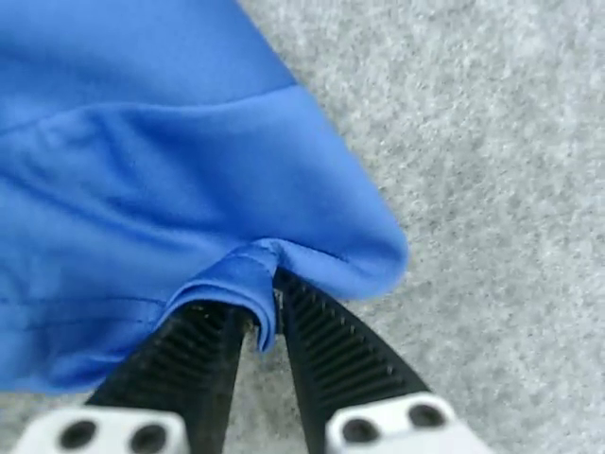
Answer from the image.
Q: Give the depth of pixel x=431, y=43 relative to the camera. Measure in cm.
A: Roughly 11.0 centimetres.
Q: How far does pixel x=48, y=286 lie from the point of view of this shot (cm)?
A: Roughly 10.8 centimetres.
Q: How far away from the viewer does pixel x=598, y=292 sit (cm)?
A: Roughly 14.7 centimetres.
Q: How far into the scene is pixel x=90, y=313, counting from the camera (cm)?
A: Roughly 11.2 centimetres.
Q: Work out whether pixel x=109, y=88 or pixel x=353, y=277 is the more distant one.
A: Pixel x=353, y=277.
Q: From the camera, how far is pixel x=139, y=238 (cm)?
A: Roughly 10.8 centimetres.
